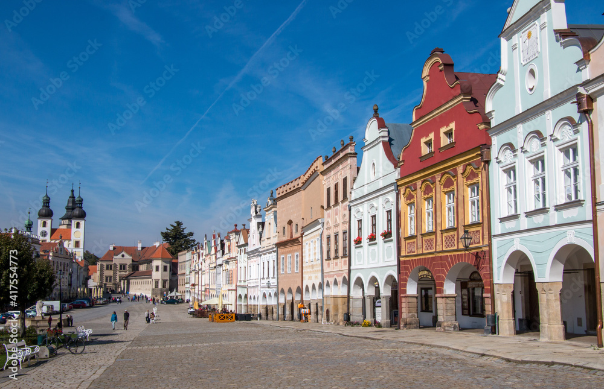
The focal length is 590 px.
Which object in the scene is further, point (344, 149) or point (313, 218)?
point (313, 218)

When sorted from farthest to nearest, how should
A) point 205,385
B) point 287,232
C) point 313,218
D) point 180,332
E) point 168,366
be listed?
1. point 287,232
2. point 313,218
3. point 180,332
4. point 168,366
5. point 205,385

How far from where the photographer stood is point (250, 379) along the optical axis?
45.0ft

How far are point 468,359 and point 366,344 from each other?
6.24m

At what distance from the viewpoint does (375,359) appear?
16.6m

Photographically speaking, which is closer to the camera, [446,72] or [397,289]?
[446,72]

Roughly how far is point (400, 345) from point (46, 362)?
40.0 feet

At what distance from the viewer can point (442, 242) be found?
2572cm

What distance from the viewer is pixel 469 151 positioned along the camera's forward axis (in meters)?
23.6

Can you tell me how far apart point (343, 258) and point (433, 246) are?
1182cm

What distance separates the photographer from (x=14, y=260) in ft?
91.7

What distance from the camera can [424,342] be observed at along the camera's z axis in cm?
2048

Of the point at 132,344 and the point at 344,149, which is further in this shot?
the point at 344,149

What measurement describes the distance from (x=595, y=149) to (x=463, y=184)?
25.1 feet

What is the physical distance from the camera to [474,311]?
1019 inches

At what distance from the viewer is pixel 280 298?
54.8 m

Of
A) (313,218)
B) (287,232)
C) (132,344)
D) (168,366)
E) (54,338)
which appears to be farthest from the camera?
(287,232)

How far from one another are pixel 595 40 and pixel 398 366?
1156 cm

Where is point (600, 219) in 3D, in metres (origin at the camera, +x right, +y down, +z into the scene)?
(8.42, 0.72, 16.66)

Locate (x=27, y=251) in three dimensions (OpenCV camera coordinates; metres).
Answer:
(-14.35, 2.97, 30.83)

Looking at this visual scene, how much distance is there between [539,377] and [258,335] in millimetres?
19748

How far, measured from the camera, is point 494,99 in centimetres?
2238

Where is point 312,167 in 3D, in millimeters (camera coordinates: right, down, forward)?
(840, -2159, 46844)
